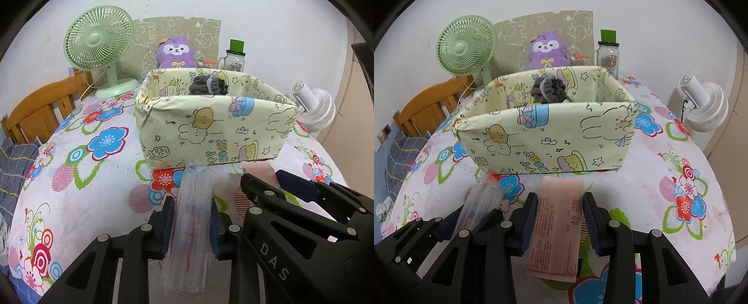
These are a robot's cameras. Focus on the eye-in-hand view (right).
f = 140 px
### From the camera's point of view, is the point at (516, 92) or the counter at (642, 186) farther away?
the point at (516, 92)

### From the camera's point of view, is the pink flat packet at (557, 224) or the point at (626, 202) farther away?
the point at (626, 202)

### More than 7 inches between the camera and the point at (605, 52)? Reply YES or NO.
YES

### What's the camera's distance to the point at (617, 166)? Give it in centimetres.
17.2 centimetres

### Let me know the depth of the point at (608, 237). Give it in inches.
2.8 inches

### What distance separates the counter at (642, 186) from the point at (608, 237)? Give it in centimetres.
12.1 centimetres

